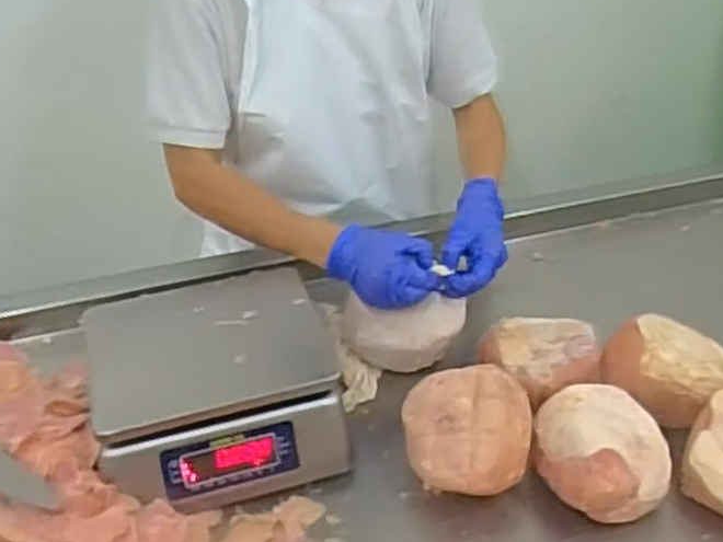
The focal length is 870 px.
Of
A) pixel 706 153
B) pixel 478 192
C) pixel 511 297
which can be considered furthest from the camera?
pixel 706 153

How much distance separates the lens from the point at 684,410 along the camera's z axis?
850mm

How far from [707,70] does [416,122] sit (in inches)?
37.64

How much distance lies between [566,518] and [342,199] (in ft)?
1.52

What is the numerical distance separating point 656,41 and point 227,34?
114.1cm

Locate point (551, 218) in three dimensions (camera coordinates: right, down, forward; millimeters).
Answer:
(272, -75, 1231)

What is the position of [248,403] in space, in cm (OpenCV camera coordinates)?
(-10.6, 12.5, 83.2)

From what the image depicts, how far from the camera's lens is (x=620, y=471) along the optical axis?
0.76m

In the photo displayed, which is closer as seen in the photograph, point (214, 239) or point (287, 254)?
point (287, 254)

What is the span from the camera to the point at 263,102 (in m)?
1.01

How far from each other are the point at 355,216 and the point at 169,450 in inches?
16.25

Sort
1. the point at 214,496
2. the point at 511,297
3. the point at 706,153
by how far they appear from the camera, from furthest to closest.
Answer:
the point at 706,153, the point at 511,297, the point at 214,496

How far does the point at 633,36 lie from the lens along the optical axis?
1.81 metres

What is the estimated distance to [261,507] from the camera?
83.3 cm

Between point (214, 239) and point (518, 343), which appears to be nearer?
point (518, 343)

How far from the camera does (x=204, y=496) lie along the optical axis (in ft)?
2.68

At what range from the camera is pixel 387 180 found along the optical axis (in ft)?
3.64

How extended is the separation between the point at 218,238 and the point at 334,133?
0.751 feet

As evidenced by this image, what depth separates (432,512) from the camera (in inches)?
33.08

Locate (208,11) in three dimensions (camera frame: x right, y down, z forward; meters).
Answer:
(-0.166, -0.284, 0.962)

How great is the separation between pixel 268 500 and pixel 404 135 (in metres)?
0.48

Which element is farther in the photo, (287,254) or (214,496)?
(287,254)

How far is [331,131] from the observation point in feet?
3.41
